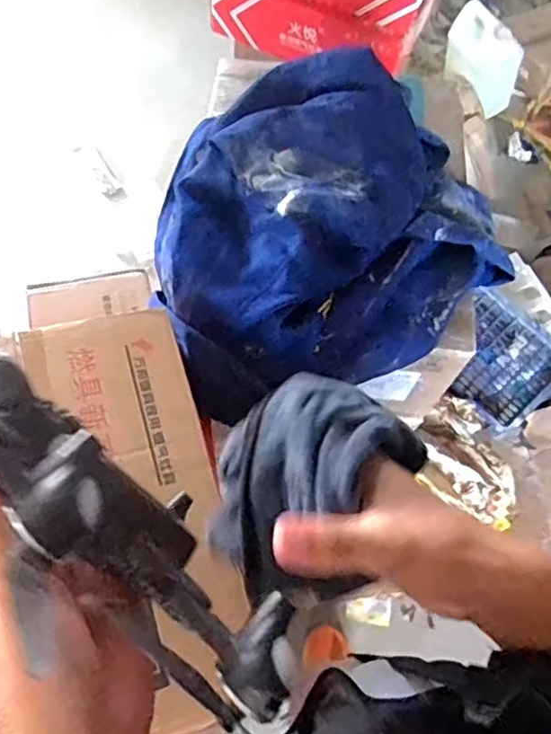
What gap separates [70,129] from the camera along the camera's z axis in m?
2.081

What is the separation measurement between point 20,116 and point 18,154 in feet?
0.657

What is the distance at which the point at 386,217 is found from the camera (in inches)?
30.65

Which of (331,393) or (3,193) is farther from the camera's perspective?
(3,193)

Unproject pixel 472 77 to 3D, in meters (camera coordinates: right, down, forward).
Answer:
(0.621, -0.913, 1.971)

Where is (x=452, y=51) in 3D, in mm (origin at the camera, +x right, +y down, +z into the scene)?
(583, -1039, 2053)

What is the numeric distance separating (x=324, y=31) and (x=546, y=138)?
1.259 m

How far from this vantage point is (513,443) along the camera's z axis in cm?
167.6

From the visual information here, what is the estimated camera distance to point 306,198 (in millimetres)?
744

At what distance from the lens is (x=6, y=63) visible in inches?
89.51

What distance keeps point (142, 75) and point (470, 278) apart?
1871 millimetres

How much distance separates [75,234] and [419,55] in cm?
153.6

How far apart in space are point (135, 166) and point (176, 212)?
1.317m

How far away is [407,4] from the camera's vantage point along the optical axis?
1.156 meters

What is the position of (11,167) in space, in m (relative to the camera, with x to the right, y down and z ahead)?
(-0.855, -0.645, 2.002)

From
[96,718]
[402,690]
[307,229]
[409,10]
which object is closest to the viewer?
[96,718]

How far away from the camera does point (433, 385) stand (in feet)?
2.751

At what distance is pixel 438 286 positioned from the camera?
0.777 m

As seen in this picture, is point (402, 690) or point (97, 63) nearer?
point (402, 690)

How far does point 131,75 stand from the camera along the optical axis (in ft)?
7.364

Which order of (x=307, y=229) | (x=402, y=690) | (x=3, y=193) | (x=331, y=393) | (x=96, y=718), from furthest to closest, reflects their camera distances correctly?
(x=3, y=193) > (x=307, y=229) > (x=402, y=690) > (x=331, y=393) > (x=96, y=718)

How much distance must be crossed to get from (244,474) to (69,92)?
2.220 m

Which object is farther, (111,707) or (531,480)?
(531,480)
